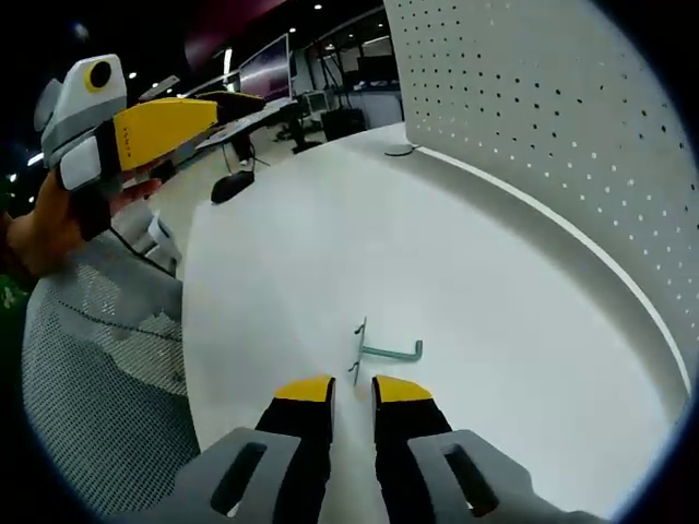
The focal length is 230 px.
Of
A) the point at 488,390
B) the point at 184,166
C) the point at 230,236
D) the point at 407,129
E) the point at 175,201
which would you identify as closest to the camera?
the point at 488,390

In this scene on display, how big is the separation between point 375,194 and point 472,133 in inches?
6.62

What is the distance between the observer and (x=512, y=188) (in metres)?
0.247

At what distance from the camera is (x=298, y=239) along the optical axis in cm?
24.5

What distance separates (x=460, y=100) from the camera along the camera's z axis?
226mm

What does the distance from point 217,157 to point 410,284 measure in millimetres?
5579

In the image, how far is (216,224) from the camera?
1.055 ft

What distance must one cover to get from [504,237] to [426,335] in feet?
0.442

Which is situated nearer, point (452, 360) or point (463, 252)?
point (452, 360)

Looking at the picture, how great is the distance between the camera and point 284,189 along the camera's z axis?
34.6cm

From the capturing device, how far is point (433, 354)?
0.452ft

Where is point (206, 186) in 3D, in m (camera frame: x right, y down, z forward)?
(-2.261, -1.299, 2.874)

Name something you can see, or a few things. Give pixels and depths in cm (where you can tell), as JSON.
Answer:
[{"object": "white table", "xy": [492, 328], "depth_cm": 13.9}, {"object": "grey mesh chair", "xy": [98, 360]}, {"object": "small green metal hook", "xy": [382, 353], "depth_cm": 14.1}]

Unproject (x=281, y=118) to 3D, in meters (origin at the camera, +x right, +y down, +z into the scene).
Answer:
(-0.207, -0.435, 0.535)

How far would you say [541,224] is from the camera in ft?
0.640

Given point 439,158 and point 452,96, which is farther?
point 439,158

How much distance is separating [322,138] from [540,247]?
149.03 inches

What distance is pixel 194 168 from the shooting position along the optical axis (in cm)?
405.8
